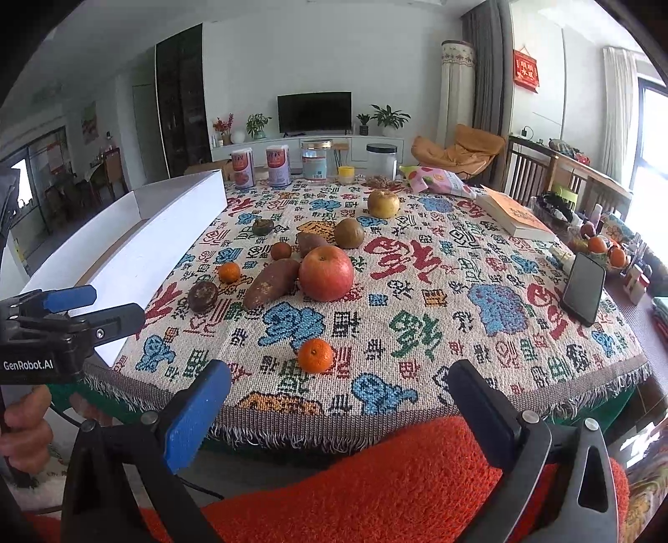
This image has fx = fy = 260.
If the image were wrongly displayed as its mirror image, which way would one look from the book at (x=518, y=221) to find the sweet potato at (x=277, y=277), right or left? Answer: Right
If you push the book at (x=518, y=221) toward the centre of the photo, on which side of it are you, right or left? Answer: Right
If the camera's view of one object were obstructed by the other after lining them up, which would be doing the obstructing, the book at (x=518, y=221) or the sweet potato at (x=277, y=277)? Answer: The sweet potato
